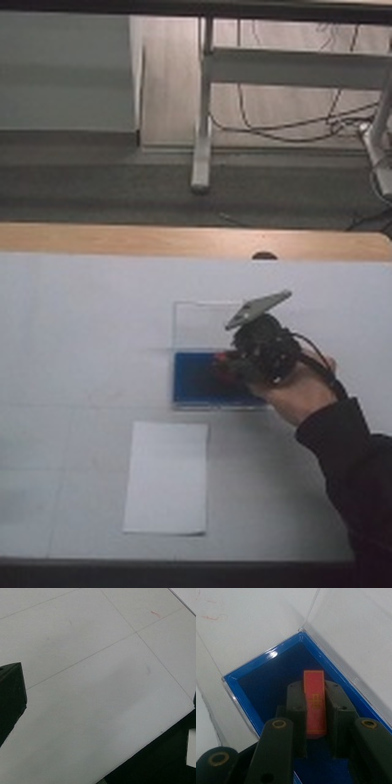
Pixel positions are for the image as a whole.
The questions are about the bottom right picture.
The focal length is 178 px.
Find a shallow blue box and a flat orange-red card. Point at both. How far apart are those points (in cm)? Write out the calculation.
Shallow blue box: pixel (263, 682), depth ≈ 14.7 cm
Flat orange-red card: pixel (314, 701), depth ≈ 9.1 cm
Difference in the image plane ≈ 3.8 cm
Depth difference = 14.7 - 9.1 = 5.6 cm
Distance = √(difference in the image plane² + depth difference²) = √(3.8² + 5.6²) = 6.8 cm
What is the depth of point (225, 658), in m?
0.173
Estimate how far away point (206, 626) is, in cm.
18.8
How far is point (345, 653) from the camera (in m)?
0.173
